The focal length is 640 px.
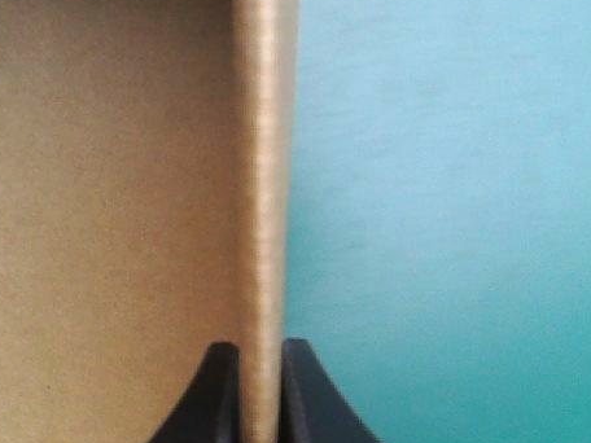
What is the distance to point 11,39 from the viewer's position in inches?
6.43

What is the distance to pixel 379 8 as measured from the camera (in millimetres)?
223

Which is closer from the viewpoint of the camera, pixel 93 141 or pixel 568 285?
pixel 93 141

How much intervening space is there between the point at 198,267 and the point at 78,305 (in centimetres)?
3.6

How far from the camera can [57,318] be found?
7.06 inches

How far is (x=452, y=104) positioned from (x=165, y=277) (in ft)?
0.392

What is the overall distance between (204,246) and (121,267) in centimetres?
2.4

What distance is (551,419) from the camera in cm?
25.3

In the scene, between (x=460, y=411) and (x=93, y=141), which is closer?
(x=93, y=141)

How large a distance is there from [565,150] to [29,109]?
18.0 cm

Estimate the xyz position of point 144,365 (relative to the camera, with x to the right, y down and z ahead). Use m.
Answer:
(-0.044, 0.042, 0.182)

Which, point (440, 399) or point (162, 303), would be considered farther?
point (440, 399)

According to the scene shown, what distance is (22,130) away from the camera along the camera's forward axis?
0.552 feet

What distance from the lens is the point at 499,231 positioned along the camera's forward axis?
239 mm

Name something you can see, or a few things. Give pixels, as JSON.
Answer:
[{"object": "wall", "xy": [263, 172]}]

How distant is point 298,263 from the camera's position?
235mm

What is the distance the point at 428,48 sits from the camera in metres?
0.227

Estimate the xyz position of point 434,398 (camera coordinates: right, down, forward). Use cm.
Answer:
(5.2, 6.7, 24.8)
